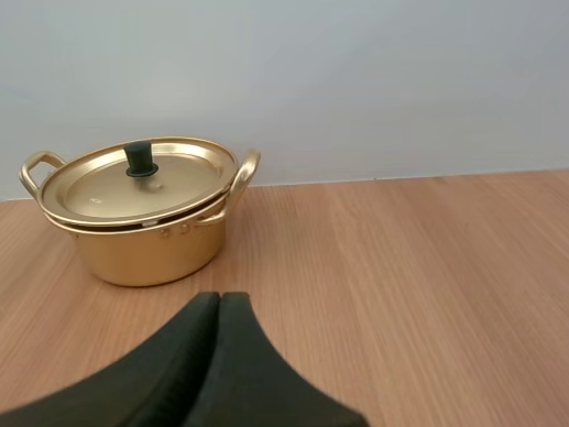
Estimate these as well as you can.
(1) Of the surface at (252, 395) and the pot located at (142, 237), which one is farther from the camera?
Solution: That's the pot located at (142, 237).
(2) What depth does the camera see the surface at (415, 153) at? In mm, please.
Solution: That's 492 mm.
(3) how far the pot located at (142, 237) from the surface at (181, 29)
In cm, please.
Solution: Close to 21.9 cm.
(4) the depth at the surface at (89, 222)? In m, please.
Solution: About 0.301 m from the camera.
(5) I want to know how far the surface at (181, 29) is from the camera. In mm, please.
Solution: 409 mm.
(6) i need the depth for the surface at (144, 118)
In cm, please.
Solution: It's about 45.7 cm away.
